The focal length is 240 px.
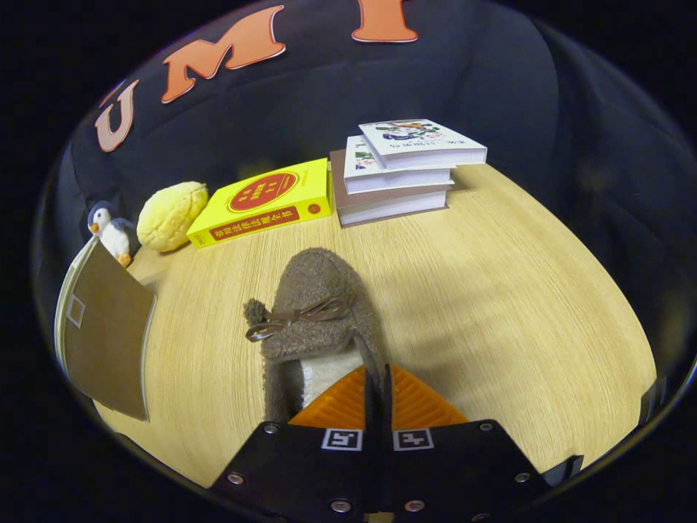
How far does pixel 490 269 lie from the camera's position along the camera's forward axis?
236 mm

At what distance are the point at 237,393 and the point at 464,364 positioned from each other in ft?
0.692

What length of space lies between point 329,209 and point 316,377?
280 mm

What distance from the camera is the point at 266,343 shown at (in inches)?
5.63

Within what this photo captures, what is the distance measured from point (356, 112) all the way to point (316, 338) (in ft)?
1.900

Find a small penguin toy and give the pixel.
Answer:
(111, 231)

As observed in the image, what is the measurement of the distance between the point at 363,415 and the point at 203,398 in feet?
0.658

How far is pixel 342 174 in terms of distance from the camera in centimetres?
37.8

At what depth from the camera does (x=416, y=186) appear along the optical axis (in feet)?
1.032

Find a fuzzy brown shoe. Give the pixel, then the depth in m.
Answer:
(315, 312), 0.153 m

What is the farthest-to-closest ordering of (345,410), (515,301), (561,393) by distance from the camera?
1. (515,301)
2. (561,393)
3. (345,410)

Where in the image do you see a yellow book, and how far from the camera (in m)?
(262, 201), 0.366 m

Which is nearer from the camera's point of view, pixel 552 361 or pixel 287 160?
pixel 552 361

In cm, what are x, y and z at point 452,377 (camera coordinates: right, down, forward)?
(8.2, 10.9, 15.9)

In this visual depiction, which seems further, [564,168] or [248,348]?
[564,168]

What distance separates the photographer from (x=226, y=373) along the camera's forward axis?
0.195 meters

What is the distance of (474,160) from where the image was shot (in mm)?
286

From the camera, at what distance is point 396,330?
20.6 cm

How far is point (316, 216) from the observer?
1.199ft

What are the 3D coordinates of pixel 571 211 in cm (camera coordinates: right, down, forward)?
(76.6, -21.8, 53.9)

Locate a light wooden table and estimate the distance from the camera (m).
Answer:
(525,305), 0.192 m
